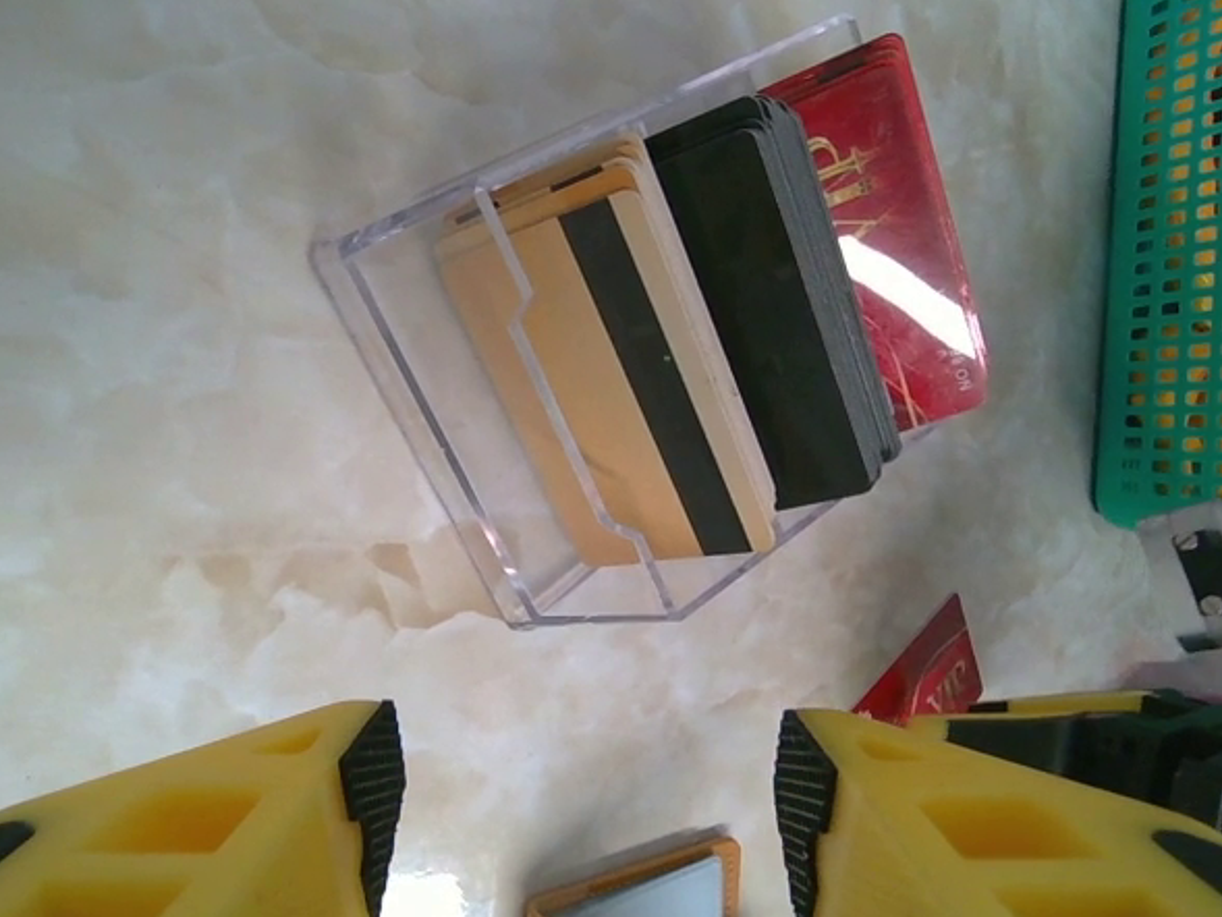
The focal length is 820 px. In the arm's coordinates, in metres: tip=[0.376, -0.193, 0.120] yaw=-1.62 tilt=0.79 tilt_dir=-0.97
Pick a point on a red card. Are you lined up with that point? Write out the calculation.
Red card: pixel (857, 102)
Where the gripper would land if it went straight down: (287, 601)
Gap right in the image ≈ 0.103 m
Gap up in the image ≈ 0.110 m
Image right, in the arm's axes = (cos(yaw), sin(yaw)) = (cos(-1.62), sin(-1.62)) = (-0.049, -0.999)
Image up, in the arm's axes = (-sin(yaw), cos(yaw)) = (0.999, -0.049)
Move = gap right × image right + gap up × image up = 0.103 × (-0.049, -0.999) + 0.110 × (0.999, -0.049) = (0.105, -0.108) m
New position = tip + move = (0.376, -0.193) + (0.105, -0.108) = (0.481, -0.301) m
Distance to move = √(0.105² + (-0.108)²) = 0.151 m
Lined up (within 0.02 m)? 0.151 ≥ 0.02, so no
